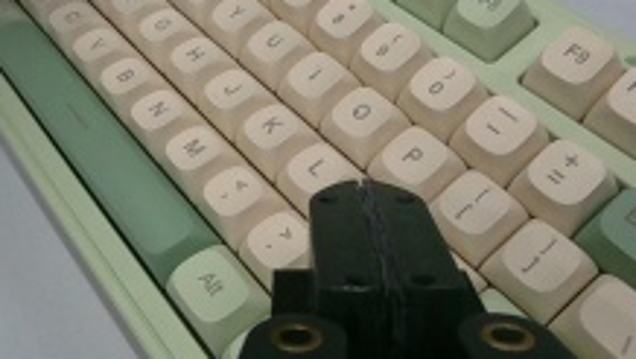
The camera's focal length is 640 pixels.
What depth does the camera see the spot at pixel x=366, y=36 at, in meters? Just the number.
0.177
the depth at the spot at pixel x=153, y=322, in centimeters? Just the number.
14.5
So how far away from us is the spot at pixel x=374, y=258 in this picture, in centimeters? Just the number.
8.1
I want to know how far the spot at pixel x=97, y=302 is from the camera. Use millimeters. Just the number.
176
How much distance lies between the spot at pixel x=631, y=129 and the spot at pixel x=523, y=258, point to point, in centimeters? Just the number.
4.0
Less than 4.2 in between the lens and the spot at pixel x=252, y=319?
No.
